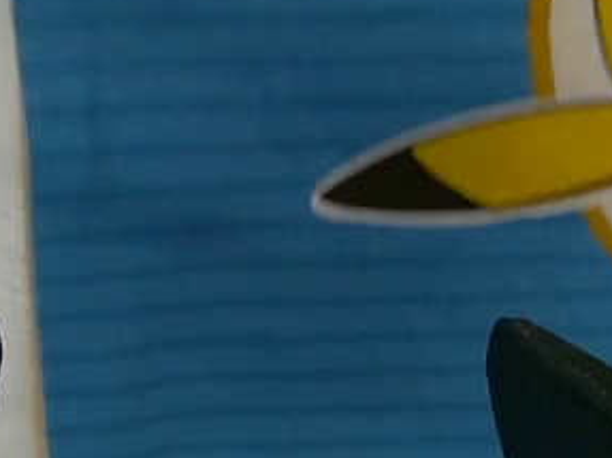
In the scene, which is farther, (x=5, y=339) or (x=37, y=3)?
(x=5, y=339)

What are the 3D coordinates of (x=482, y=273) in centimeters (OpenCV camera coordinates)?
(5.0, 1.3, 23.9)

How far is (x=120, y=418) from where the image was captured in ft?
0.80

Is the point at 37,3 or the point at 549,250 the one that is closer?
the point at 37,3

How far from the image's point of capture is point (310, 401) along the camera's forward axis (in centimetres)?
24.5

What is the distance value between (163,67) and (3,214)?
6.1cm

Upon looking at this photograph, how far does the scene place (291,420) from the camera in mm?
246

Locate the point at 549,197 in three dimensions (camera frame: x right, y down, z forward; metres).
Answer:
(0.067, -0.009, 0.235)

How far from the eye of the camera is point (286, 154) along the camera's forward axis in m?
0.23

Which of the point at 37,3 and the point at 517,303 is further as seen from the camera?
the point at 517,303

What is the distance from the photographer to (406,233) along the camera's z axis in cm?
23.5

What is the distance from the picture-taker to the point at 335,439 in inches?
9.77

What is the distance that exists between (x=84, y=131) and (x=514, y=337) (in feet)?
0.45

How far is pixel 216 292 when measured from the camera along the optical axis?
0.24 metres

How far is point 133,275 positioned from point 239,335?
3.5 cm

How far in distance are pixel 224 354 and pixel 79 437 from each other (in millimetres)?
50

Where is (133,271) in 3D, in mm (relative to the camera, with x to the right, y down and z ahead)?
(-49, 12, 233)

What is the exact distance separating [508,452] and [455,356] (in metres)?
0.10

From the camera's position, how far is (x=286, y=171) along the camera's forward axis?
0.753ft

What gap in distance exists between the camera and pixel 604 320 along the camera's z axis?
9.59 inches

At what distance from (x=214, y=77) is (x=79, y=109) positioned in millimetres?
37
